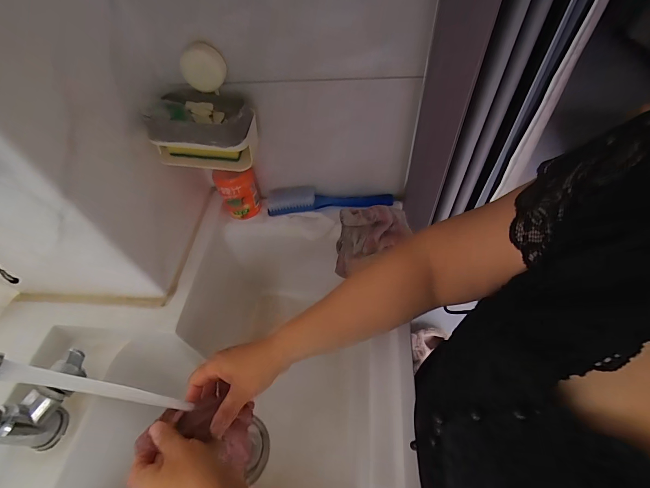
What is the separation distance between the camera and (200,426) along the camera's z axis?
36.5cm

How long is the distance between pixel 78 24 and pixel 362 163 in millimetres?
421

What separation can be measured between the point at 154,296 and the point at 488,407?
45.9cm

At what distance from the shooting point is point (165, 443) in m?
0.322

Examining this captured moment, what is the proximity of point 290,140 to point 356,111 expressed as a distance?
11.7cm

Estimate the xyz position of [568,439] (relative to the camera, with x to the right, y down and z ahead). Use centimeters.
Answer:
(13.2, 10.6, 17.9)

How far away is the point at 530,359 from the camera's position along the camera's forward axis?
0.197 m

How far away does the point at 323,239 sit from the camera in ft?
1.905

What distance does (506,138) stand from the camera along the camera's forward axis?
75.9 centimetres

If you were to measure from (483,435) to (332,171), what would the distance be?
442 millimetres

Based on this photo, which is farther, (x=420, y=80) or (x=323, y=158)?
(x=323, y=158)

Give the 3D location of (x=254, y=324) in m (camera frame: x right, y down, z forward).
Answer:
(-0.164, 0.184, 0.732)

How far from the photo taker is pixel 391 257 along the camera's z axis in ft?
1.177

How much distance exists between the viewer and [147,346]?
20.12 inches

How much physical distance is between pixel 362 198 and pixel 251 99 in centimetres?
26.2

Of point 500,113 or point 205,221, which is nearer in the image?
point 205,221

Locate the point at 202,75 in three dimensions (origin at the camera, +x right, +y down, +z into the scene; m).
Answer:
(-0.166, -0.228, 0.417)

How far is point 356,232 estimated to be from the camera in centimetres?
54.5

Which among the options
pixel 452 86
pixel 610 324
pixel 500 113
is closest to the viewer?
pixel 610 324

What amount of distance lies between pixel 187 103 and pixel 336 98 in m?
0.212

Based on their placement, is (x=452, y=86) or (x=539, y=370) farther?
(x=452, y=86)

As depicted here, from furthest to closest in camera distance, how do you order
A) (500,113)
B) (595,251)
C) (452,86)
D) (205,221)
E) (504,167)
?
(504,167) → (500,113) → (205,221) → (452,86) → (595,251)

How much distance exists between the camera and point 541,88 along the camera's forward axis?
0.654 meters
